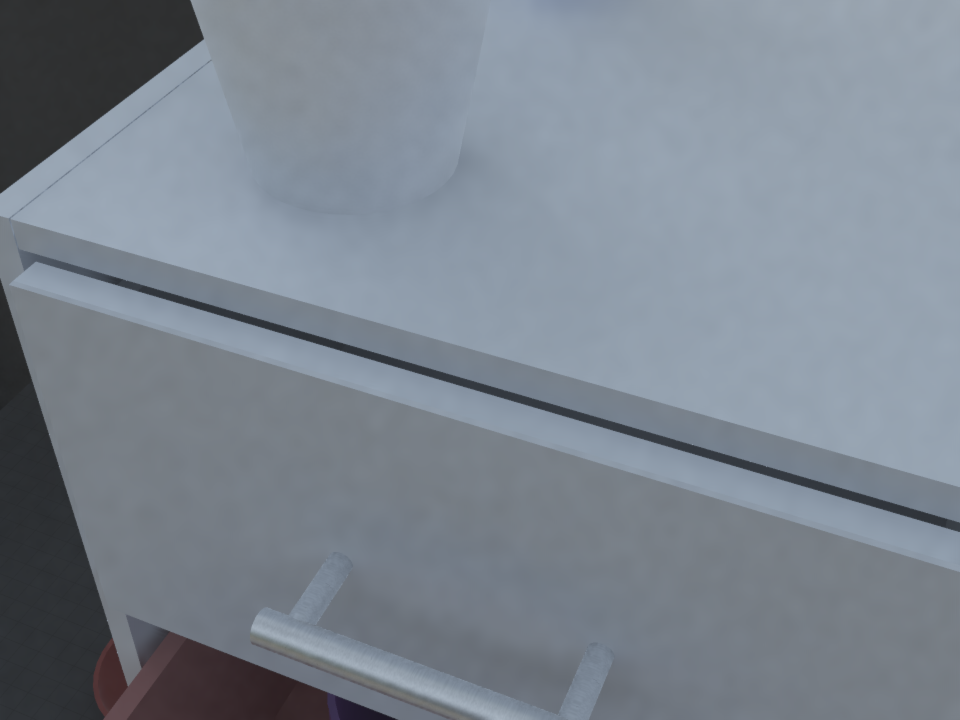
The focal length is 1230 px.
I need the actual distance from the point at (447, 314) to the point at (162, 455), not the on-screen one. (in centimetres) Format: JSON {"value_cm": 11.0}
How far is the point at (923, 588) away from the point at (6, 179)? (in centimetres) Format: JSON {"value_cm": 83.7}
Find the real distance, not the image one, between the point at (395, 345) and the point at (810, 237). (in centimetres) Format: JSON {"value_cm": 12.2}
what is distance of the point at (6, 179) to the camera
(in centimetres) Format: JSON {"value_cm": 94.8}
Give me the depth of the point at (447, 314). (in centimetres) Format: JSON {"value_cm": 31.8}
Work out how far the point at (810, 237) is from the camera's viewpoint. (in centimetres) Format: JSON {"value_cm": 34.5}
